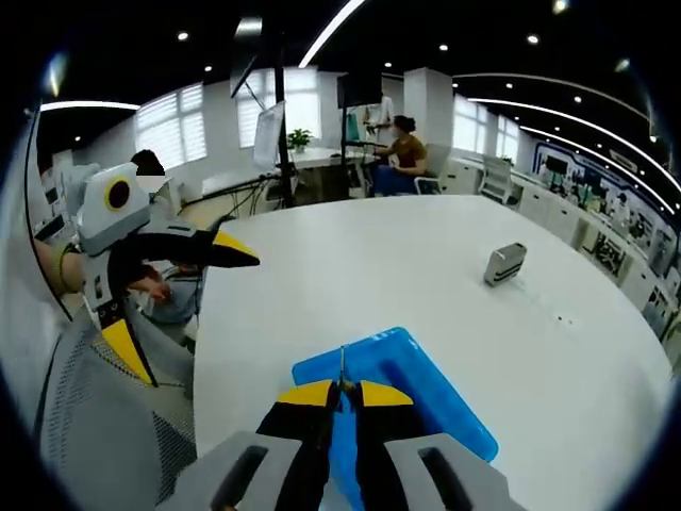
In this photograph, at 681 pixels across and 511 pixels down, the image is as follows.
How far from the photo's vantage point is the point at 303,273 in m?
0.391

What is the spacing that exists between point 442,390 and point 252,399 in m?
0.192

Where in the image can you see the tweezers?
(343, 364)

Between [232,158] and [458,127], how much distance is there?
465.9 cm

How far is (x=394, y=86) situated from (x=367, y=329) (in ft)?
15.971

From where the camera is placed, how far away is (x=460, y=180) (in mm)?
2611

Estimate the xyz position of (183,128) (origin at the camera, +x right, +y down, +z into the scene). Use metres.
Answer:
(-2.813, -2.523, 2.588)

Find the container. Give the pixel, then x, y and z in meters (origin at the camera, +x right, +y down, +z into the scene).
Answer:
[426, 394], at (0.081, 0.121, 0.188)

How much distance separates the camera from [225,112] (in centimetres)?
275.5

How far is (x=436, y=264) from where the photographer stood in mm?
414

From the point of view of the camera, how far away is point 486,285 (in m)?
0.359

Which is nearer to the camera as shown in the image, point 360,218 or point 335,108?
point 360,218

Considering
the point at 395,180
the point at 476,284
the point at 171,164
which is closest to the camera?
the point at 476,284

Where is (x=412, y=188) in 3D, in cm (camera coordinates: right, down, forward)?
(60.2, -72.4, 181.4)

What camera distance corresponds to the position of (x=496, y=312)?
0.303 m

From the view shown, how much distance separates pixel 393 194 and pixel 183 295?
1.724 metres

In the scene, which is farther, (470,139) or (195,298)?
(470,139)

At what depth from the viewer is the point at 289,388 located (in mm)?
217

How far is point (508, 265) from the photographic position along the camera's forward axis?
335 millimetres
